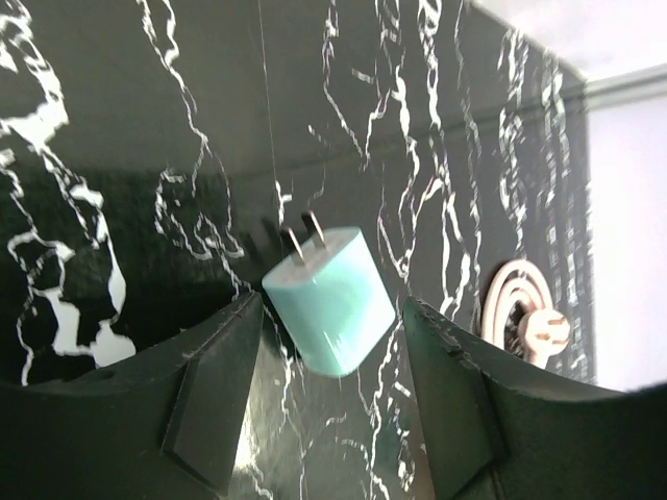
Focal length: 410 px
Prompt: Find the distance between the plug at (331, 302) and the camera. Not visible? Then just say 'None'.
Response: About 0.147 m

